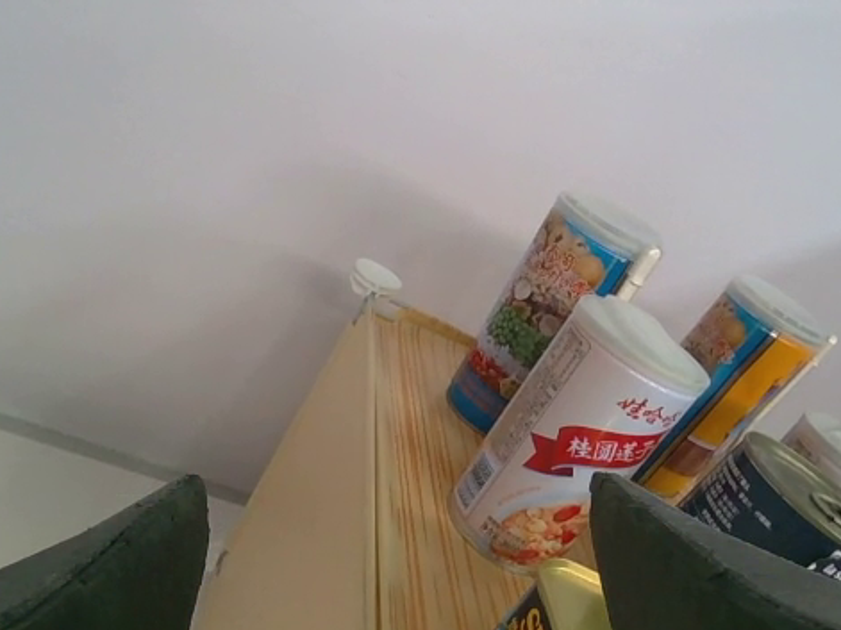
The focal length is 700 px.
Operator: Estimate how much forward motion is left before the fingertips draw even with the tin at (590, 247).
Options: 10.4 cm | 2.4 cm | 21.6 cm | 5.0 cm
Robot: 21.6 cm
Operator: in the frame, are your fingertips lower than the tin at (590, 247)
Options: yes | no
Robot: yes
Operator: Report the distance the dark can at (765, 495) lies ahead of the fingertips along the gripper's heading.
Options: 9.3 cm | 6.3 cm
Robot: 6.3 cm
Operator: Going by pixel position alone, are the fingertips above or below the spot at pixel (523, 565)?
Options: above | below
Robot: above
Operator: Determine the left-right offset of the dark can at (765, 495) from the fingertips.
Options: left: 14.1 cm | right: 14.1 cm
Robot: right: 14.1 cm
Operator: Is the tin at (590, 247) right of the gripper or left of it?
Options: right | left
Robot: right
